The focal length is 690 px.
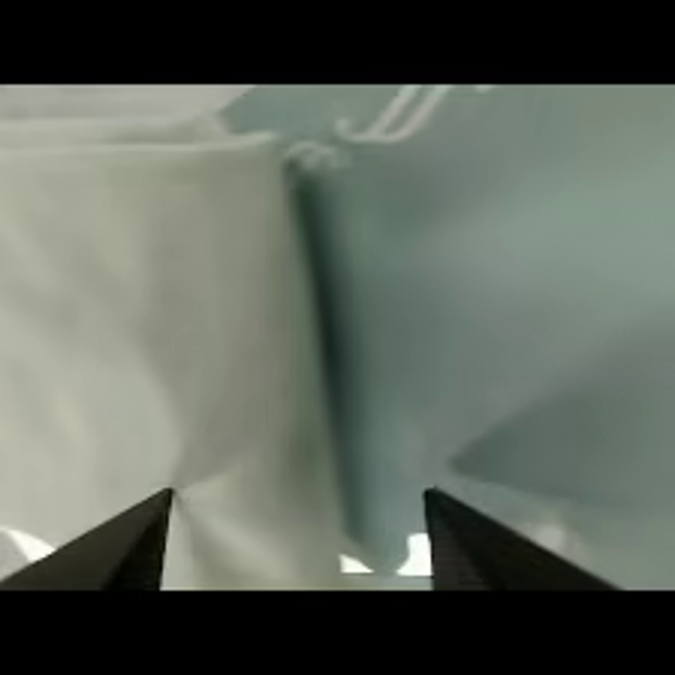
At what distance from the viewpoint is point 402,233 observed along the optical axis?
152 millimetres

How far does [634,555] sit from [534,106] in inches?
3.81

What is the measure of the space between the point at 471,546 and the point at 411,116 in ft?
0.31

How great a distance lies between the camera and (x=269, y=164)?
15.9cm

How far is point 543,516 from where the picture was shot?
0.529 ft

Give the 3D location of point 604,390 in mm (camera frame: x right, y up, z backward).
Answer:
(63, -3, -139)

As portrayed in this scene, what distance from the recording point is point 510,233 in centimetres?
13.7

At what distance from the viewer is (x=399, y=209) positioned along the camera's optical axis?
14.9cm

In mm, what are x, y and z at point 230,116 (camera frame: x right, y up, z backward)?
(-15, 61, -164)

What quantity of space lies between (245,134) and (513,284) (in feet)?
0.23

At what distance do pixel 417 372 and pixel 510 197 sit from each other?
48mm

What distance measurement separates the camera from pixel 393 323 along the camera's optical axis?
0.16 metres

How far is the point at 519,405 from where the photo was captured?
0.500 ft

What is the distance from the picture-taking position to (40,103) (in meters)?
0.19

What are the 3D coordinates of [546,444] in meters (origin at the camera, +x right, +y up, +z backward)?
(0.056, -0.015, -0.153)

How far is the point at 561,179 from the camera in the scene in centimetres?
12.7

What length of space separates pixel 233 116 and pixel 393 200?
0.04 m

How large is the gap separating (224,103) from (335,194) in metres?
0.04
